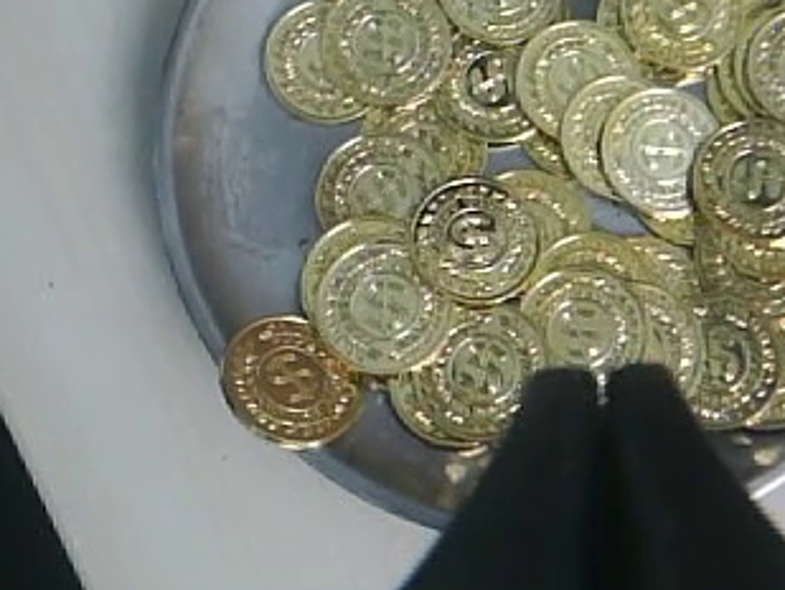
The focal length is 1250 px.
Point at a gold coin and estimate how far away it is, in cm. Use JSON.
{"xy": [288, 390], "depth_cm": 29.7}
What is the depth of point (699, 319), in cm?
31.6
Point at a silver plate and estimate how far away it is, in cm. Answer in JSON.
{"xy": [237, 161], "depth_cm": 32.1}
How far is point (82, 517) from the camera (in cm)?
29.6
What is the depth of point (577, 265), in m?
0.318
